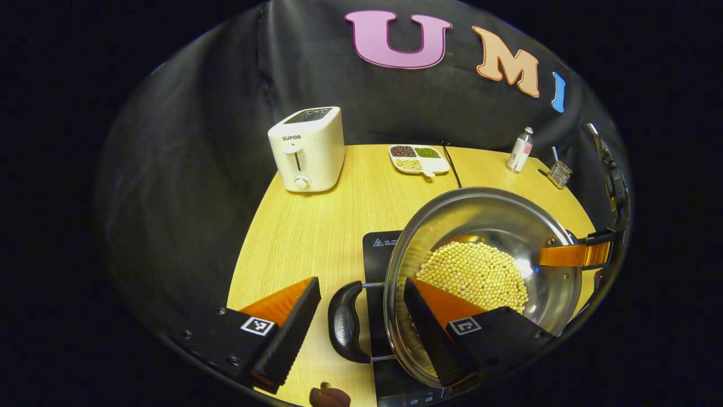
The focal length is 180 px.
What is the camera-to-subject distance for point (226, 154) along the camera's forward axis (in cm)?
38.4

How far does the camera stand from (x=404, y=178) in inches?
16.73

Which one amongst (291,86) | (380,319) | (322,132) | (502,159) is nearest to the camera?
(380,319)

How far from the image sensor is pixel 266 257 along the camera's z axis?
27.7cm

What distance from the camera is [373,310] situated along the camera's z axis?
175 millimetres

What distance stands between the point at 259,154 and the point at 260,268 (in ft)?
1.507

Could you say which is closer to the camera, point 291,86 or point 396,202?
point 396,202

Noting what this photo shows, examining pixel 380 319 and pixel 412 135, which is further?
pixel 412 135

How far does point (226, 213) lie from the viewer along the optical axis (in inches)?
16.41

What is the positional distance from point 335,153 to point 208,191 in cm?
35.6

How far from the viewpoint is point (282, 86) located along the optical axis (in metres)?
0.415

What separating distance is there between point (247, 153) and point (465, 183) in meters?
0.651

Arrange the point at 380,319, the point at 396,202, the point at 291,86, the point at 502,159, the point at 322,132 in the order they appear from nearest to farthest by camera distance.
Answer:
the point at 380,319 → the point at 322,132 → the point at 396,202 → the point at 291,86 → the point at 502,159

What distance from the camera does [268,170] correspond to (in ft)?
1.932

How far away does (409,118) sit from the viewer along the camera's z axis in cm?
51.8

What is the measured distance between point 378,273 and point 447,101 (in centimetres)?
59.9

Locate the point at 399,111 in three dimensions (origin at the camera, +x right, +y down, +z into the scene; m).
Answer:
(0.118, -0.354, 0.502)

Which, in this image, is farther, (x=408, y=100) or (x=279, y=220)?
(x=408, y=100)

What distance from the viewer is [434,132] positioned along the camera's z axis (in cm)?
54.3

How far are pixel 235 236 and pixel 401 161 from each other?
55.1cm

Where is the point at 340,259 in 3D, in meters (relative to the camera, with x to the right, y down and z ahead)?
(-0.035, 0.094, 0.274)

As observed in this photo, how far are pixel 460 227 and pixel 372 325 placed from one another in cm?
17.0

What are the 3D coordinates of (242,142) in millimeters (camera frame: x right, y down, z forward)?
(-374, -230, 438)
